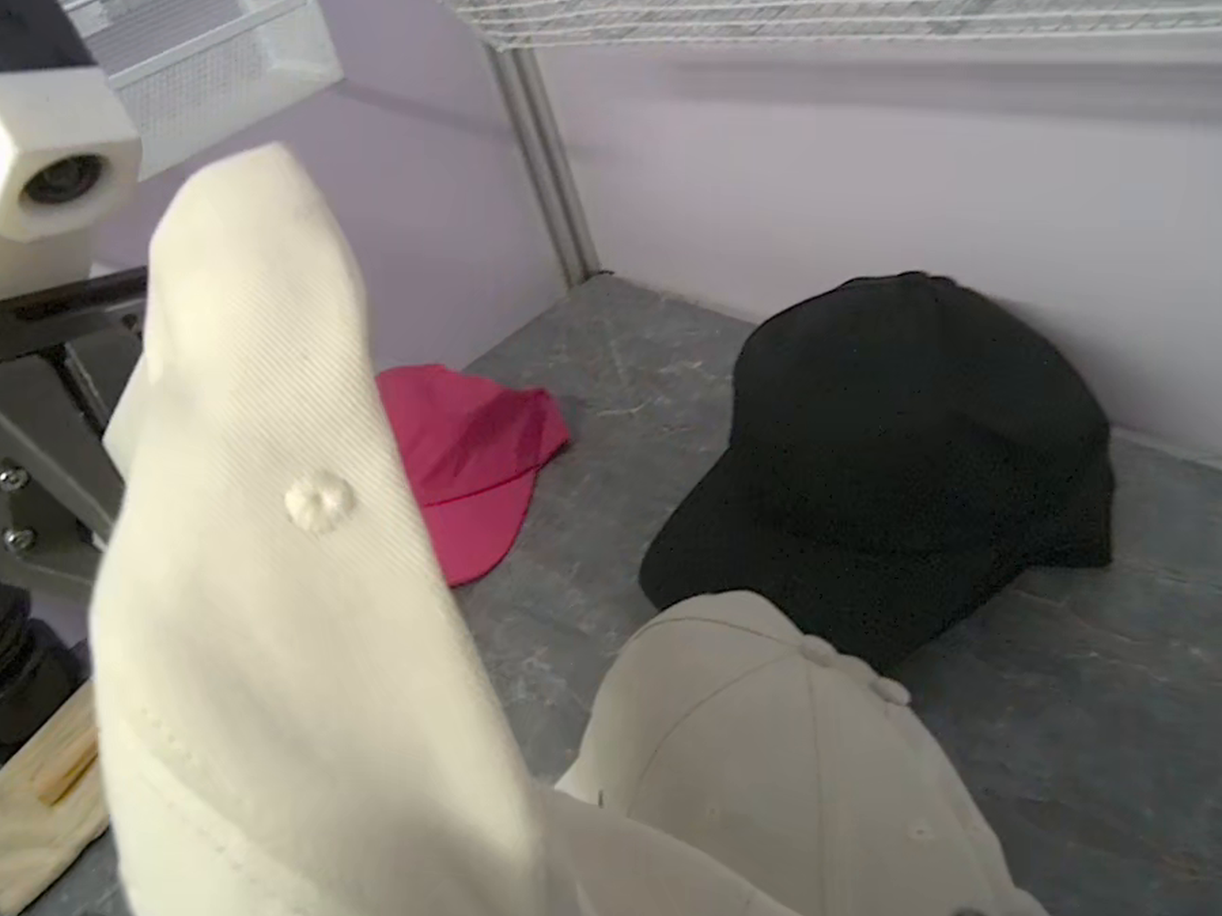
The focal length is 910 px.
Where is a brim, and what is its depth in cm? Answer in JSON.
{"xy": [878, 604], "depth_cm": 44.6}
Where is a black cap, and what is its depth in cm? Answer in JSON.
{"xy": [914, 468], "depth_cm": 41.4}
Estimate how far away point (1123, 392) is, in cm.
51.8
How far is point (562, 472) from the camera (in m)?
0.687
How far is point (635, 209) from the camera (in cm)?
82.5
